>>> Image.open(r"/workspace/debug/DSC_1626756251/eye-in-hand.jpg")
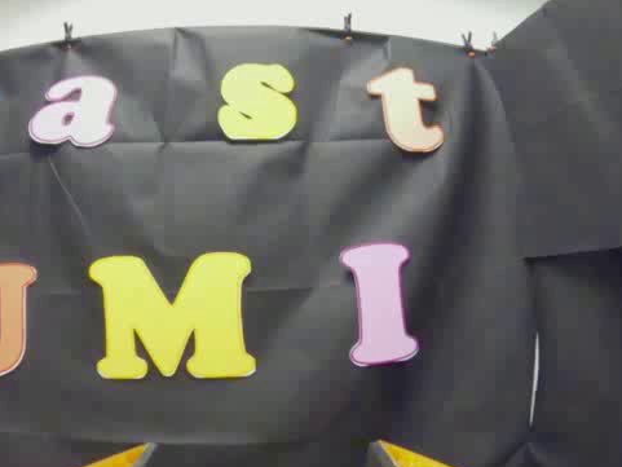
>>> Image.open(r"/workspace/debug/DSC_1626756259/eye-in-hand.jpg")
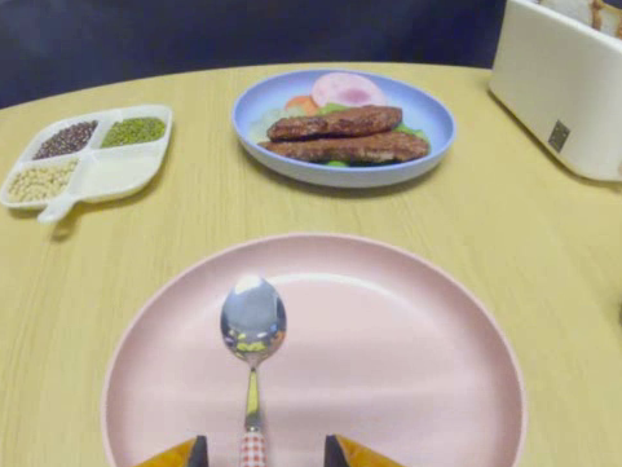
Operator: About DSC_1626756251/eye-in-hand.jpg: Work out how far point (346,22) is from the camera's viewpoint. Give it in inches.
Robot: 48.0
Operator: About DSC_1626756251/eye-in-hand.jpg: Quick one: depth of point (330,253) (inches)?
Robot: 37.5
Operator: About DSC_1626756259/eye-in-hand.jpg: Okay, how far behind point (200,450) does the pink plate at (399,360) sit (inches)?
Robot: 3.5
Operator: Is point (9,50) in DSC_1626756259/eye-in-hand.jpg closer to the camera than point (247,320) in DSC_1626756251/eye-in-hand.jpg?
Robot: yes
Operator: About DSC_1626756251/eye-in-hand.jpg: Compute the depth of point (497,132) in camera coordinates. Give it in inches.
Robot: 42.5
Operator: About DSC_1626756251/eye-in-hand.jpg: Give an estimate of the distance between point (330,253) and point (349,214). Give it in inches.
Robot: 4.9
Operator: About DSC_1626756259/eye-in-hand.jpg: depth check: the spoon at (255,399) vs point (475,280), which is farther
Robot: point (475,280)
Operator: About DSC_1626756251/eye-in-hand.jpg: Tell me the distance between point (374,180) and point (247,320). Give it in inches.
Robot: 19.6
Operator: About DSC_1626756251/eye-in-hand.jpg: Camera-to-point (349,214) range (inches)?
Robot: 39.2
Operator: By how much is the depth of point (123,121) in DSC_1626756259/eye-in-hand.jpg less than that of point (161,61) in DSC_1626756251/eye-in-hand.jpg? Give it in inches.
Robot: 25.4
